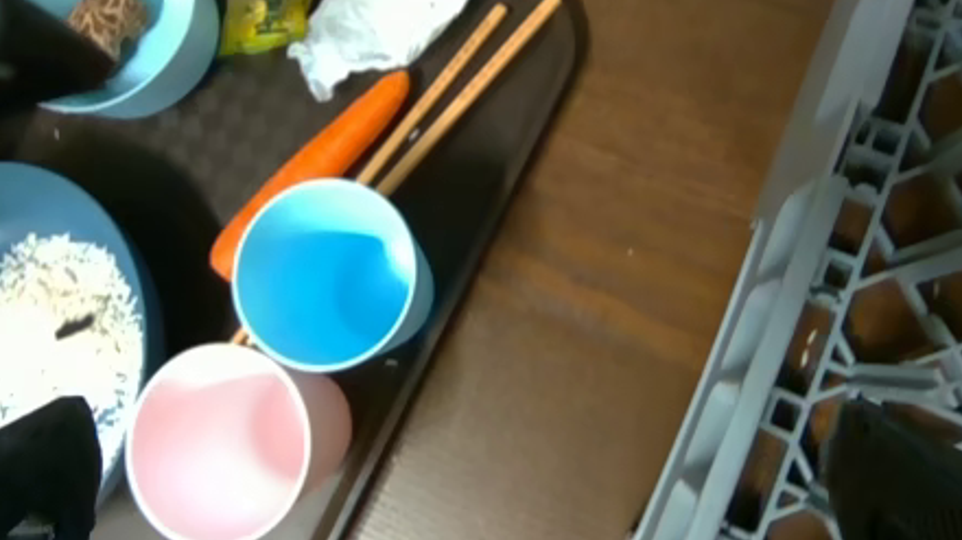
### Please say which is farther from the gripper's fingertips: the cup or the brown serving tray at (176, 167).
brown serving tray

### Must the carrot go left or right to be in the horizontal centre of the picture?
right

